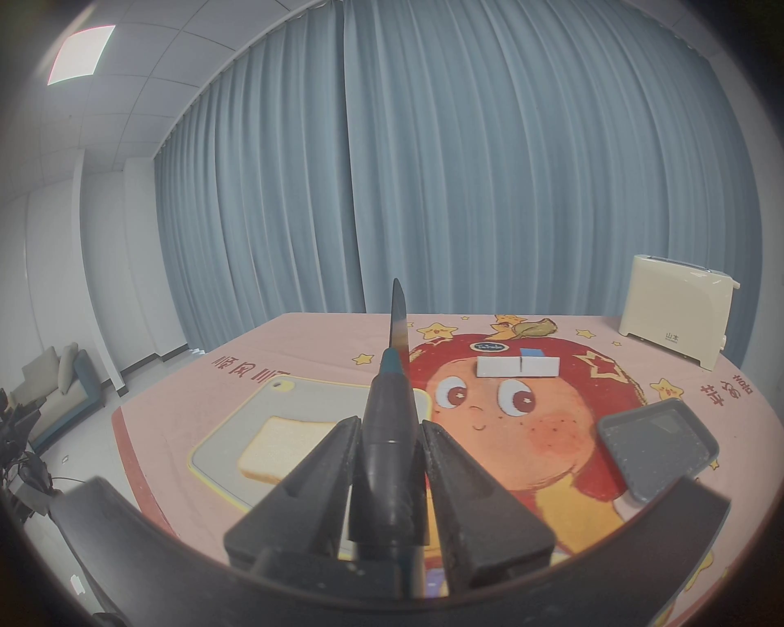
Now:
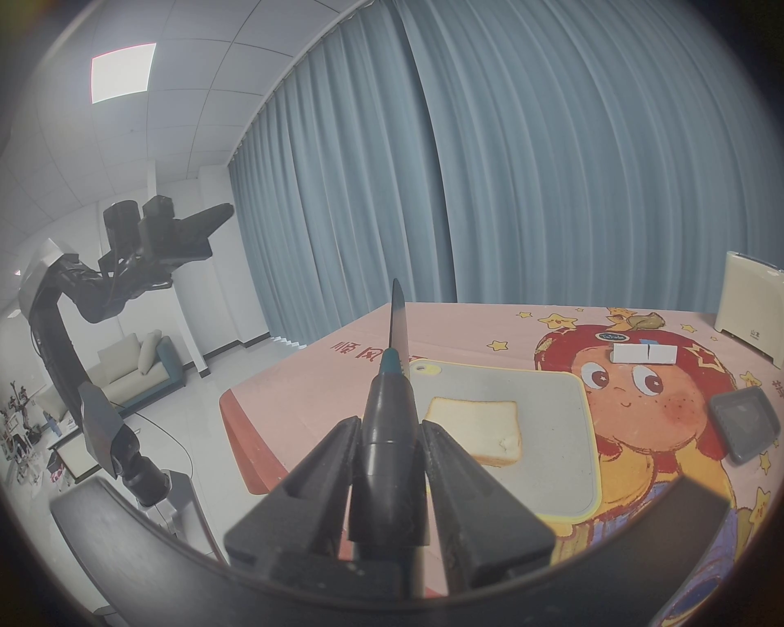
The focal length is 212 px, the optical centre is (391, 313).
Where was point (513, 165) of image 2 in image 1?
[424, 175]
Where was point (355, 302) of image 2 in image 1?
[269, 311]
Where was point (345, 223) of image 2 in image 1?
[259, 227]
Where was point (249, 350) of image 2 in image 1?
[167, 364]
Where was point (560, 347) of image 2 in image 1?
[426, 360]
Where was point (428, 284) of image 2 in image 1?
[337, 292]
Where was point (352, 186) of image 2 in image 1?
[267, 189]
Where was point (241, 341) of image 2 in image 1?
[158, 355]
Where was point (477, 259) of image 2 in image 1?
[385, 267]
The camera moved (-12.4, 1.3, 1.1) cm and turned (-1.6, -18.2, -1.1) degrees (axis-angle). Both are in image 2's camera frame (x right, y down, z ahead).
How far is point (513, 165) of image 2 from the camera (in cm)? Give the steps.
In image 1: (424, 175)
Lens distortion: too large to triangulate
Depth ≈ 74.7 cm
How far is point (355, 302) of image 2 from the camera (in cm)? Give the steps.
In image 1: (269, 311)
Lens distortion: too large to triangulate
Depth ≈ 163.6 cm
